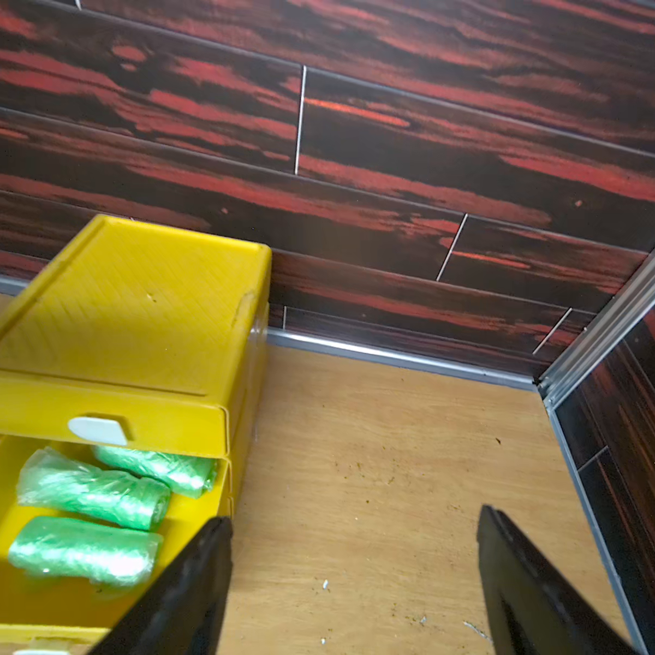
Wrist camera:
the yellow drawer at (130, 335) depth	29.7 centimeters.
offset from gripper axis to the green roll at (61, 547)	22.4 centimeters left, 18.4 centimeters down.
end effector lateral offset to the yellow drawer at (130, 335)	17.8 centimeters left.
forward gap from the gripper tips along the tool axis to the green roll at (61, 547)	11.8 centimeters.
